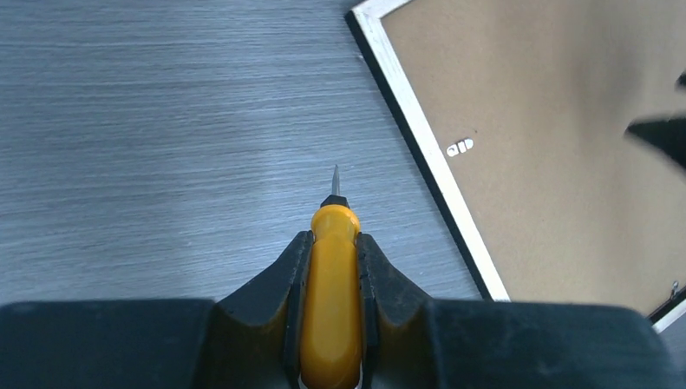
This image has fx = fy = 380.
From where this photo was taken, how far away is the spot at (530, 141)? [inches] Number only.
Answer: 13.0
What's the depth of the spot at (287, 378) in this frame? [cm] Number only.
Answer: 7.6
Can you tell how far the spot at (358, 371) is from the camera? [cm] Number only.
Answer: 8.9
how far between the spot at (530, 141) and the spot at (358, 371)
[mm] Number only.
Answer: 302
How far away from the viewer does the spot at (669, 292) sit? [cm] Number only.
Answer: 42.8
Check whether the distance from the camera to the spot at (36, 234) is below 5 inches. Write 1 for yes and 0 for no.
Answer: 0
